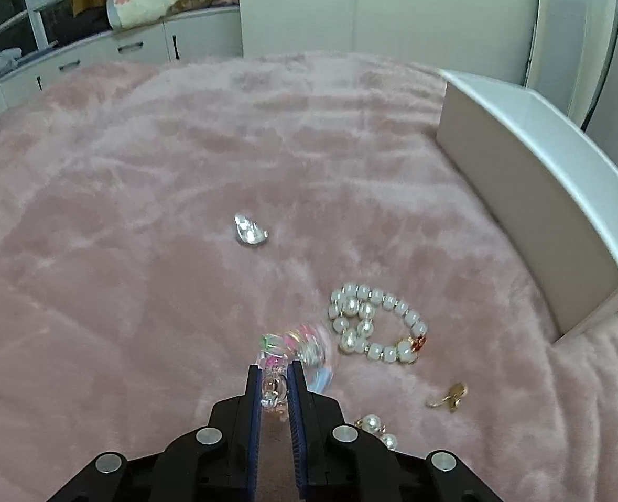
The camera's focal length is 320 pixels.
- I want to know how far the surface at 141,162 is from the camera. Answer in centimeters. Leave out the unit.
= 29.6
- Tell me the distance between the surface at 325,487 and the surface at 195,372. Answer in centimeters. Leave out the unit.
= 13.8
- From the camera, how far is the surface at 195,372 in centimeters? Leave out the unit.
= 17.5
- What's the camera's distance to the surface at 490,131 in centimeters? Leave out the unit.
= 26.9
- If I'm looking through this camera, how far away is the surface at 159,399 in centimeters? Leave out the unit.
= 15.9
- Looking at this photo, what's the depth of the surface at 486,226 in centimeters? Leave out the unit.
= 28.3
